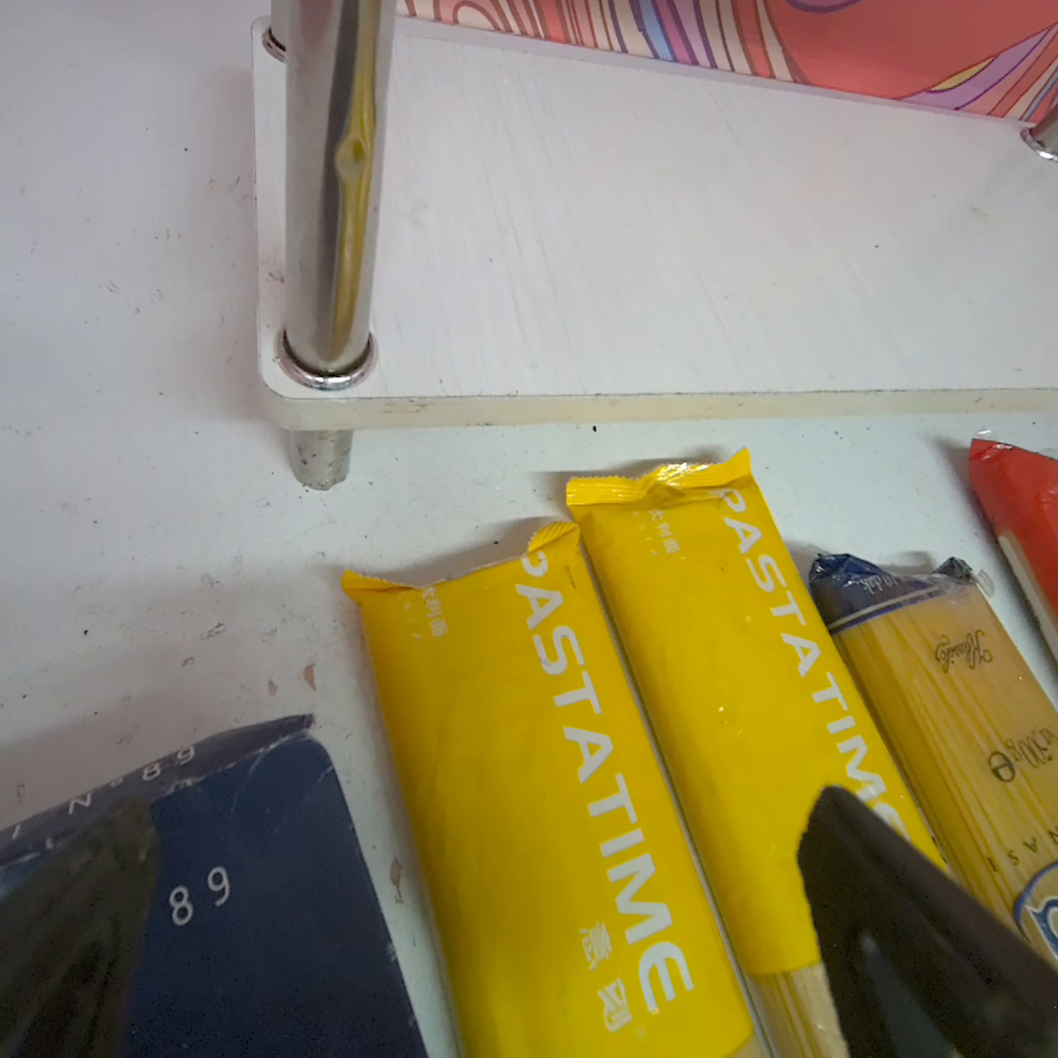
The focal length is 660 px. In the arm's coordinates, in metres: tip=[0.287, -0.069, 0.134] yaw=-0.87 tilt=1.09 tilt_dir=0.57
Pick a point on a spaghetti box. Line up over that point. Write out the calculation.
Spaghetti box: at (263, 970)
Spot straight below the gripper: (365, 899)
Offset right in the image ≈ -0.026 m
Offset up in the image ≈ -0.014 m
Image right, in the arm's axes = (cos(yaw), sin(yaw)) = (cos(-0.87), sin(-0.87)) = (0.645, -0.764)
Image up, in the arm's axes = (-sin(yaw), cos(yaw)) = (0.764, 0.645)
Move = offset right · image right + offset up · image up = -0.026 · (0.645, -0.764) + (-0.014) · (0.764, 0.645) = (-0.027, 0.011) m
Target = tip + move = (0.287, -0.069) + (-0.027, 0.011) = (0.260, -0.058) m
Length of the move = √((-0.027)² + 0.011²) = 0.029 m
Lined up already (within 0.02 m)? 0.029 ≥ 0.02, so no
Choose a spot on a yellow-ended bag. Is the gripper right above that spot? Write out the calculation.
Yellow-ended bag: at (575, 925)
Spot straight below the gripper: (365, 899)
Offset right in the image ≈ 0.055 m
Offset up in the image ≈ -0.007 m
Image right, in the arm's axes = (cos(yaw), sin(yaw)) = (cos(-0.87), sin(-0.87)) = (0.645, -0.764)
Image up, in the arm's axes = (-sin(yaw), cos(yaw)) = (0.764, 0.645)
Move = offset right · image right + offset up · image up = 0.055 · (0.645, -0.764) + (-0.007) · (0.764, 0.645) = (0.030, -0.047) m
Target = tip + move = (0.287, -0.069) + (0.030, -0.047) = (0.317, -0.116) m
Length of the move = √(0.030² + (-0.047)²) = 0.056 m
Lined up (within 0.02 m)? 0.056 ≥ 0.02, so no
